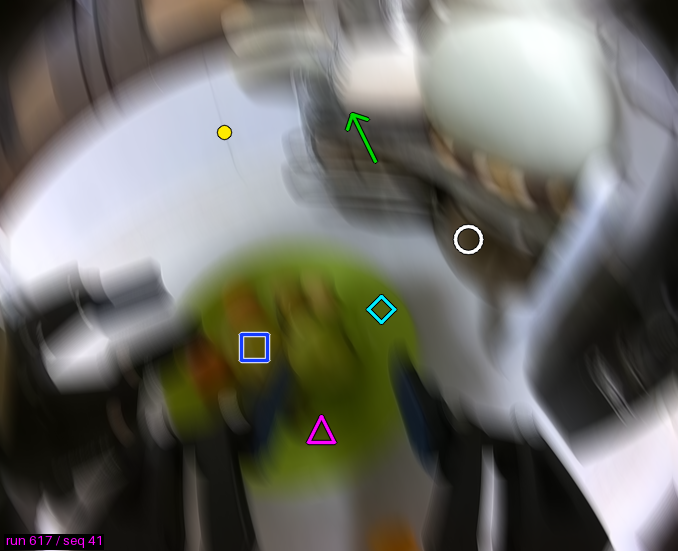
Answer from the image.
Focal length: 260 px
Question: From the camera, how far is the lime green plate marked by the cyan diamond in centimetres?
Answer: Around 21.5 centimeters.

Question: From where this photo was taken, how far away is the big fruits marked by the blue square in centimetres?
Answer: Approximately 16.7 centimeters.

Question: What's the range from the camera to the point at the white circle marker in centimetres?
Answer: Depth: 21.5 centimeters.

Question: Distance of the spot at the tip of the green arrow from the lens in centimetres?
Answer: The spot at the tip of the green arrow sits about 23.3 centimeters away.

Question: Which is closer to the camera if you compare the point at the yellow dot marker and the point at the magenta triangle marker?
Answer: That would be the point at the magenta triangle marker.

